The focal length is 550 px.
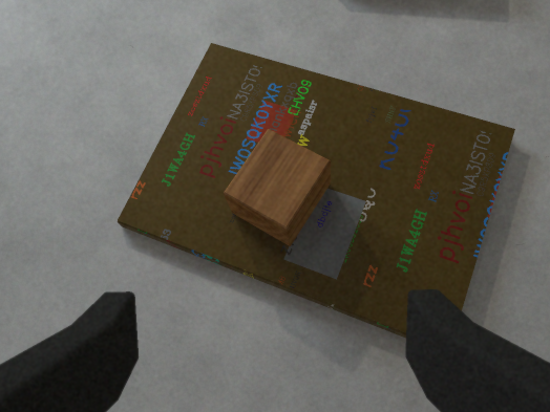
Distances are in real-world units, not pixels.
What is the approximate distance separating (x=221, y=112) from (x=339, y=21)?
11.1 cm

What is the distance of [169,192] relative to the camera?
0.34 m

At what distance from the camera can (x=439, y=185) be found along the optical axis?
1.086 ft

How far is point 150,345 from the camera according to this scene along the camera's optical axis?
322 mm

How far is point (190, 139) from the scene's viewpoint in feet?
1.17

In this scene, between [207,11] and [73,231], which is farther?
[207,11]

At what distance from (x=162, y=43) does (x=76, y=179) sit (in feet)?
0.39

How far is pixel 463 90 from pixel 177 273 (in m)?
0.22

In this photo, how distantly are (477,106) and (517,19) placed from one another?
0.248 ft

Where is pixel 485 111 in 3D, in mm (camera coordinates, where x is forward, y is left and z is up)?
(357, -134, 60)

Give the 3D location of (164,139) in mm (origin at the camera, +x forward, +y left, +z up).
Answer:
(359, 73, 43)

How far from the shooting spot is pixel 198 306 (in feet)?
1.07

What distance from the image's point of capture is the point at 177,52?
39.5 cm

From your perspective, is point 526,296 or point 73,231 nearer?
point 526,296

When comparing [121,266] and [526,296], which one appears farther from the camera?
[121,266]

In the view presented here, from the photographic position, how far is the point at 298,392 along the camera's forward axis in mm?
305

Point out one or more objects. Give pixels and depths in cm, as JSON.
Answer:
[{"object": "book", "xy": [373, 203], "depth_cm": 33.0}, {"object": "block", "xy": [278, 187], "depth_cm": 30.3}]

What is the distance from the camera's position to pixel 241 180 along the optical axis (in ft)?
1.00
